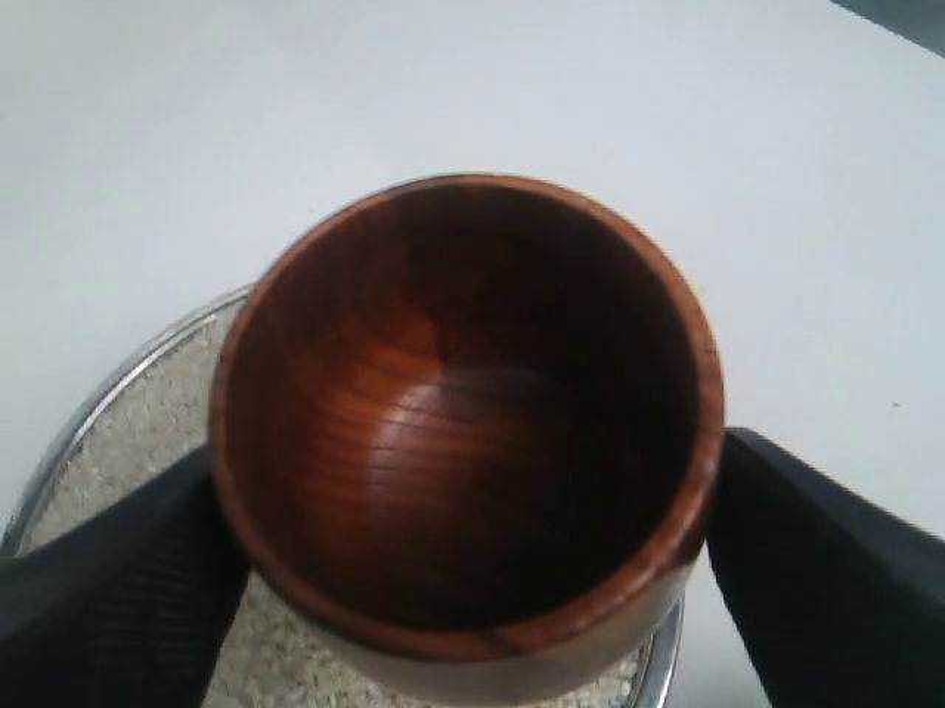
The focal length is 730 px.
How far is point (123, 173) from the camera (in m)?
0.423
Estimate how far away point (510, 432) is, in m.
0.140
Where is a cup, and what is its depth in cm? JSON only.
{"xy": [467, 401], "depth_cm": 14.4}
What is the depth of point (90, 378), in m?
0.341
